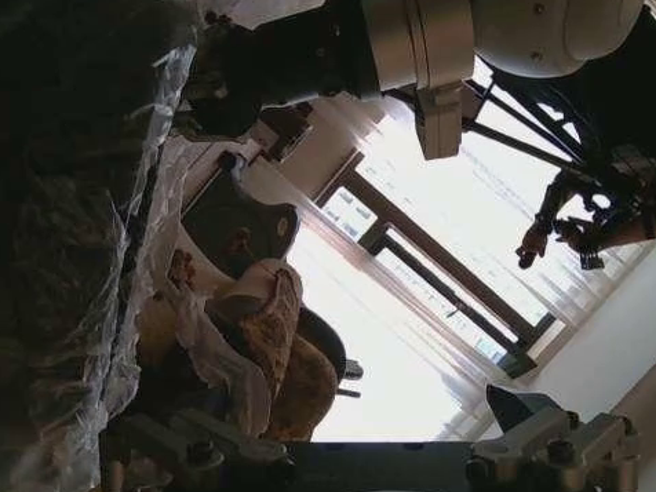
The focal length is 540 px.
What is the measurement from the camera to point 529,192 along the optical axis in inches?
131.94

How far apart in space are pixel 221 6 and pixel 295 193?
2.027 meters

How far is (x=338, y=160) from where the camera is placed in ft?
10.955

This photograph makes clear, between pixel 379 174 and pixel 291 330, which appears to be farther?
pixel 379 174

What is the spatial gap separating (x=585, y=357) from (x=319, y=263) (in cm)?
167.2

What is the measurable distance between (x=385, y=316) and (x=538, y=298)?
3.179 feet

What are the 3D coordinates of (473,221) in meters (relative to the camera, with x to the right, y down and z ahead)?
(0.907, -0.152, 3.369)

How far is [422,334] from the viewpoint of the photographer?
3.402 meters

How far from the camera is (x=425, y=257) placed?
3.376 meters

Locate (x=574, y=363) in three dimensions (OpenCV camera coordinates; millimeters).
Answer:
(1466, 699, 3157)

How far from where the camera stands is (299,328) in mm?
1761

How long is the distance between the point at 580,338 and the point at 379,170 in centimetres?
162.4

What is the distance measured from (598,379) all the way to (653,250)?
3.235ft

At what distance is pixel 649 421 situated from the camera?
2430 millimetres

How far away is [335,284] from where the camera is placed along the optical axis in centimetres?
336.9

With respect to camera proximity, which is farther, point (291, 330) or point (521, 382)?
point (521, 382)

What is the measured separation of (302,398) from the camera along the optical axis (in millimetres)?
1593

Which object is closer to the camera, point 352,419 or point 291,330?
point 291,330

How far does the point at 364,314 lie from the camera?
339.3 centimetres

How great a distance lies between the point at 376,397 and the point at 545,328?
46.21 inches

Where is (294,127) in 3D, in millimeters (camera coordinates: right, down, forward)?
(-144, -508, 2352)
